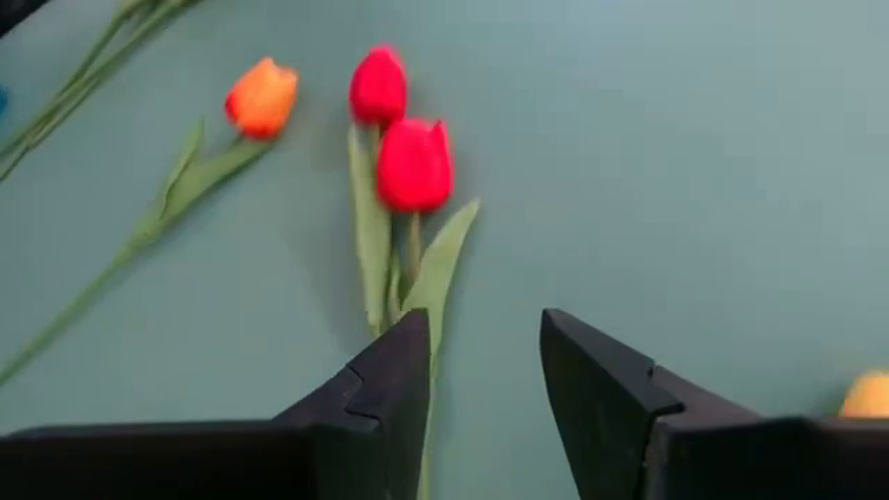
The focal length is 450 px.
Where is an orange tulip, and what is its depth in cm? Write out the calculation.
Location: (260, 99)
Opposite edges: (244, 134), (278, 67)
Size in pixels = √((278 − 244)² + (134 − 67)²) = 75 px
Real size ≈ 4.4 cm
Depth = focal length × real size / size in pixels = 450 × 4.4 / 75 = 26.4 cm
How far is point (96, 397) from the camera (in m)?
0.23
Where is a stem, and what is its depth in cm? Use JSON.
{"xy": [53, 331], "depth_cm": 25.9}
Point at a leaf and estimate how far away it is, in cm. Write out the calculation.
Location: (371, 217)
Opposite edges: (354, 232), (390, 228)
Size in pixels = √((390 − 354)² + (232 − 228)²) = 36 px
Real size ≈ 1.7 cm
Depth = focal length × real size / size in pixels = 450 × 1.7 / 36 = 21.2 cm
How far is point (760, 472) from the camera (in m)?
0.04
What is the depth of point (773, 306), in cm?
16.6
